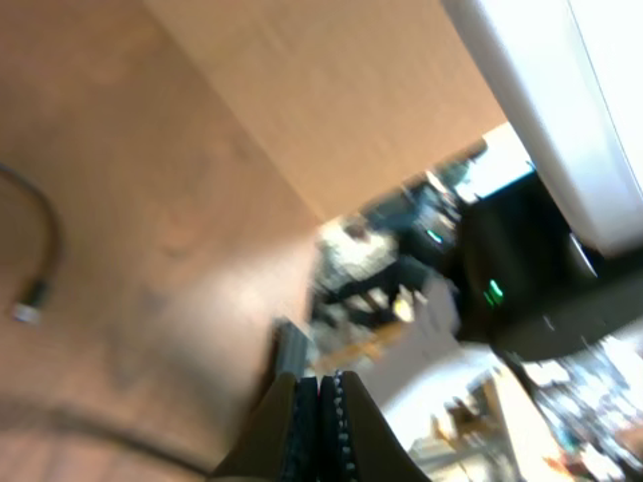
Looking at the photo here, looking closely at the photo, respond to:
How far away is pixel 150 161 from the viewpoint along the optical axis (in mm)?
574

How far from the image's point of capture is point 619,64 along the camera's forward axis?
0.15 meters

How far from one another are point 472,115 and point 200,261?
1.921 feet

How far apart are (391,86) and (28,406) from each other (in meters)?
0.73

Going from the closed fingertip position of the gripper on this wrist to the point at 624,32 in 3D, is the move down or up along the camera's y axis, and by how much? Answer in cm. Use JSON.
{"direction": "up", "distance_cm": 10.1}

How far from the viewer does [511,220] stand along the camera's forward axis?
0.23 meters

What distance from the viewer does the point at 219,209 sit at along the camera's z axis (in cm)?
66.0

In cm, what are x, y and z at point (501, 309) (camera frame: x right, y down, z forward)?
(9.0, 3.4, 21.8)

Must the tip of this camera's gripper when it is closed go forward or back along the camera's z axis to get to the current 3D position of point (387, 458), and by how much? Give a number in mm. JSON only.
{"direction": "back", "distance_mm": 36}

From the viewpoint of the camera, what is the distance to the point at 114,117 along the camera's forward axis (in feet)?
1.81

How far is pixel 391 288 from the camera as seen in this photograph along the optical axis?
2.09 m

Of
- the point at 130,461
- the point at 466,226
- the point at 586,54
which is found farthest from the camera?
the point at 130,461

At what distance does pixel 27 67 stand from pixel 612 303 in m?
0.57

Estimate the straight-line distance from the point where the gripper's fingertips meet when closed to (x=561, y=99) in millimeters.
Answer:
133

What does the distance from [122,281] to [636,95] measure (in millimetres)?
442

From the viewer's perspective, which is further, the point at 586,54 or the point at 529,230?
the point at 529,230

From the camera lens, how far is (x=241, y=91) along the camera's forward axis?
2.712 ft

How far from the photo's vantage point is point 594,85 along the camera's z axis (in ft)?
0.49

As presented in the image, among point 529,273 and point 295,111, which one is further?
point 295,111

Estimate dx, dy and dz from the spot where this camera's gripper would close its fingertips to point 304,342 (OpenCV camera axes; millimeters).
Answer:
(-24, 120, 570)

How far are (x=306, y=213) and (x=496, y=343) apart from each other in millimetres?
734

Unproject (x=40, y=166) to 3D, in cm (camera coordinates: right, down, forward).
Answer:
(-27.8, -7.4, 42.5)

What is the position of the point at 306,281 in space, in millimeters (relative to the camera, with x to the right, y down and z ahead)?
(-28, 75, 799)

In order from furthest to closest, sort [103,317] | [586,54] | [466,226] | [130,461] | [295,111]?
1. [295,111]
2. [103,317]
3. [130,461]
4. [466,226]
5. [586,54]

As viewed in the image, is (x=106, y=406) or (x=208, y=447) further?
(x=208, y=447)

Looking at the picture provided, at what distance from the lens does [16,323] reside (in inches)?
13.41

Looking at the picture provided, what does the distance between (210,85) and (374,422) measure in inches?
33.35
